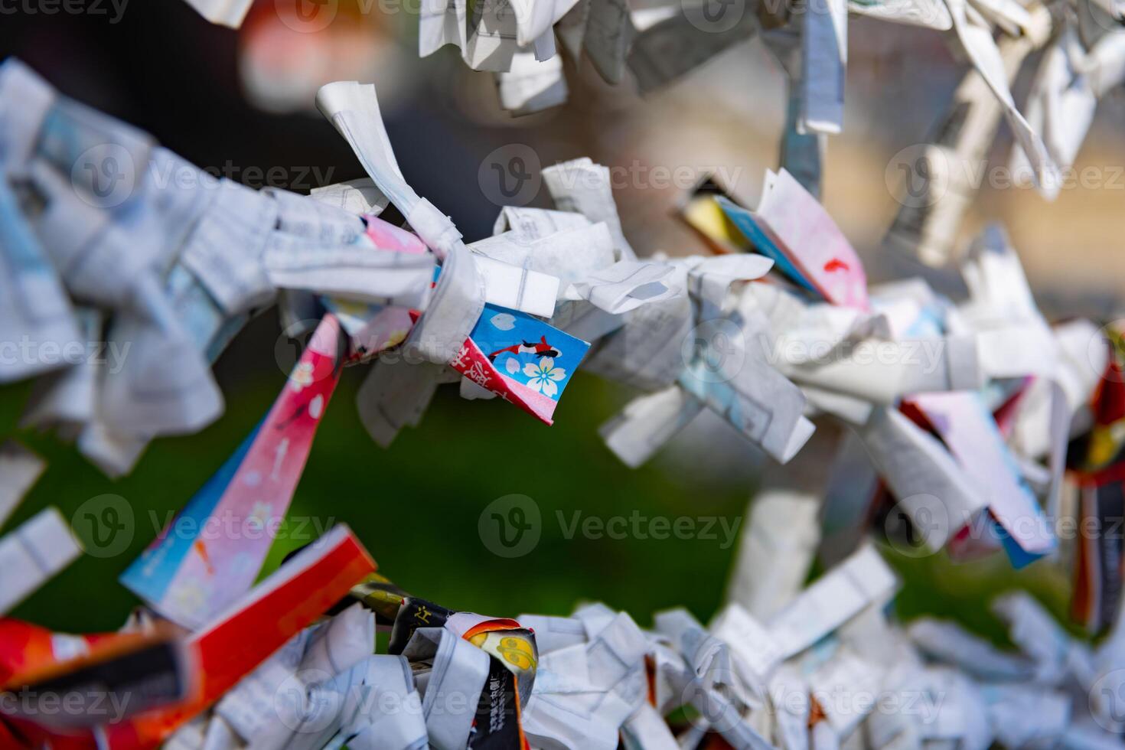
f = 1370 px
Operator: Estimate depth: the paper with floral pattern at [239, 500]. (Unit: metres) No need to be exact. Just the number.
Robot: 0.28
